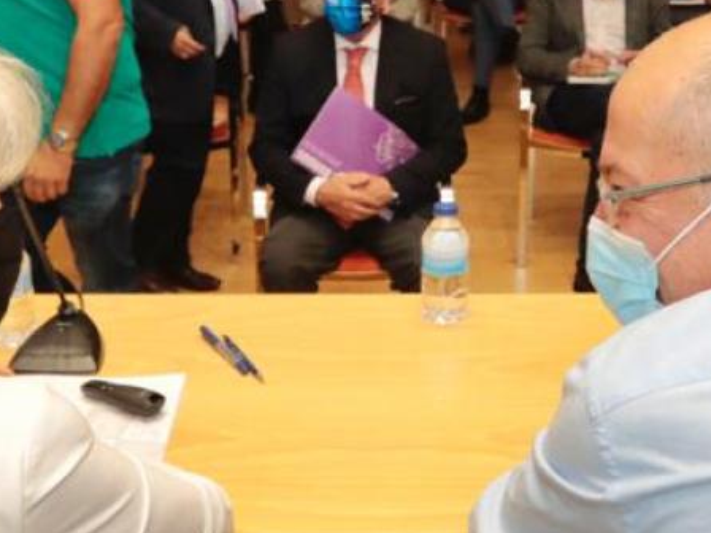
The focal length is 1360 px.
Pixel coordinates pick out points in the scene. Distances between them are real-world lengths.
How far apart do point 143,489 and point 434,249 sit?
2.90 ft

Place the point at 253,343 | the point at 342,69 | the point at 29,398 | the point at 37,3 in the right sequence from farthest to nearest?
the point at 342,69 → the point at 37,3 → the point at 253,343 → the point at 29,398

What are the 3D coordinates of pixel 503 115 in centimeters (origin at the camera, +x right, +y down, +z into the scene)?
(76, -78, 700)

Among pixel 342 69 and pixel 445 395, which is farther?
pixel 342 69

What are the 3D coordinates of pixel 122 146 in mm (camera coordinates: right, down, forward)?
(-572, -295, 3332)

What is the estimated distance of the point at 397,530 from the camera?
1535mm

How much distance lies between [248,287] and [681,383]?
3615 mm

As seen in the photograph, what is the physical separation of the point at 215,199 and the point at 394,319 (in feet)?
11.7

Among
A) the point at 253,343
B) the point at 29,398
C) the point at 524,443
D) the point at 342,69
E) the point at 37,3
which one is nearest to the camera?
the point at 29,398

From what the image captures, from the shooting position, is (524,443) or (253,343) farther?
(253,343)

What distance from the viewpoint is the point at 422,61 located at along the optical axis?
3.61 meters

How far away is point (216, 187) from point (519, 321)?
3.77m

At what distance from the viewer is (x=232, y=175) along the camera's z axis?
507cm

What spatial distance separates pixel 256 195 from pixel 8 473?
2362 mm

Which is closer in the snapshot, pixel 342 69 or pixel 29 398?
pixel 29 398

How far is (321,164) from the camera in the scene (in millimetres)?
3459

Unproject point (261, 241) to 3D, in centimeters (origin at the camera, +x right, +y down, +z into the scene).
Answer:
(-24, -6, 351)

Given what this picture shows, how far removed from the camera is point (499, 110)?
7117 millimetres

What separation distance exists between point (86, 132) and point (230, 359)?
4.70ft

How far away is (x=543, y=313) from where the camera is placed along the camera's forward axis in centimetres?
216

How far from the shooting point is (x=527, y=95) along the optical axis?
465 cm

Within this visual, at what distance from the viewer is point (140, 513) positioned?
131cm

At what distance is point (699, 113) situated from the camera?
126 centimetres
